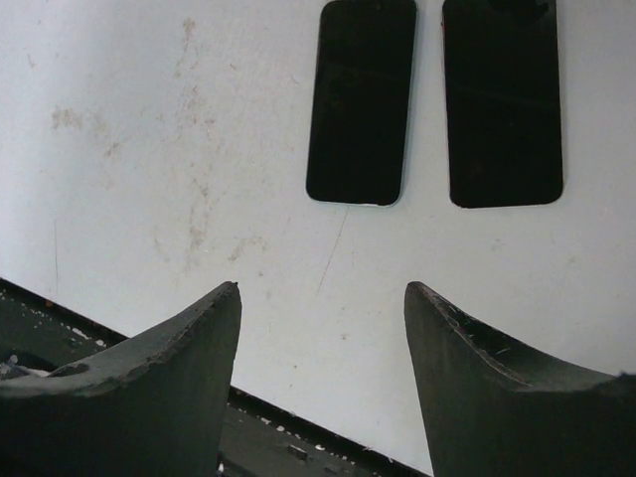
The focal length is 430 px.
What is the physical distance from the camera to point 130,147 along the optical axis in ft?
1.208

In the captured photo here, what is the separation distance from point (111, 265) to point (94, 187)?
72 mm

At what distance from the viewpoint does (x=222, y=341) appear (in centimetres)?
12.4

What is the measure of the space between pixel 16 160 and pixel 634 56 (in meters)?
0.507

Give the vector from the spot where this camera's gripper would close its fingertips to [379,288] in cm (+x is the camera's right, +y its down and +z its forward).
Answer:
(4.3, 1.8, 15.9)

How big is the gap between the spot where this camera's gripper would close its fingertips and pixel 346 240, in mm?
167

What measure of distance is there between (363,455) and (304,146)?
0.765ft

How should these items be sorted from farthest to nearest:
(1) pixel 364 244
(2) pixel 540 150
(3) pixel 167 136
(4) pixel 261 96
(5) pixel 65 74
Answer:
(5) pixel 65 74, (3) pixel 167 136, (4) pixel 261 96, (1) pixel 364 244, (2) pixel 540 150

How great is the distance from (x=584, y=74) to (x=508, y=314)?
0.162 m

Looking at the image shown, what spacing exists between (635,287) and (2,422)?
317 millimetres

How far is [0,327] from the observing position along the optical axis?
410mm

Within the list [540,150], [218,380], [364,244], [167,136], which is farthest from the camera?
[167,136]

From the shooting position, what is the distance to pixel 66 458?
2.23 inches

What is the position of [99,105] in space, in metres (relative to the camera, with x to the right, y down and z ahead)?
(-0.193, -0.117, 0.378)

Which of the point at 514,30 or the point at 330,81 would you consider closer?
the point at 514,30

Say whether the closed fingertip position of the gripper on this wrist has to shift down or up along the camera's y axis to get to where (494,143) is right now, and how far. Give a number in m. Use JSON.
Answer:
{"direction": "up", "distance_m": 0.080}

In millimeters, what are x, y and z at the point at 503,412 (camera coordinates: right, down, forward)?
(29, 27, 66)

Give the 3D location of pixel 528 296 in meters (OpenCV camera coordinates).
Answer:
(0.139, 0.038, 0.280)

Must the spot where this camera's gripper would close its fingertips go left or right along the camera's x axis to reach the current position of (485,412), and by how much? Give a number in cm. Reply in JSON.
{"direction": "right", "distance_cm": 2.8}

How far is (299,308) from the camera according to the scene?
0.326 m

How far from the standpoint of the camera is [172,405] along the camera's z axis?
0.279 ft

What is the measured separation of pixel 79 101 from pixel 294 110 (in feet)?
0.677

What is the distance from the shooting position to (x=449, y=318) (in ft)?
0.347

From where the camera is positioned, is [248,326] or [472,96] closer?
[472,96]

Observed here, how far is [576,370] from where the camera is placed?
0.075m

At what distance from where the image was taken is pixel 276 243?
33.0 centimetres
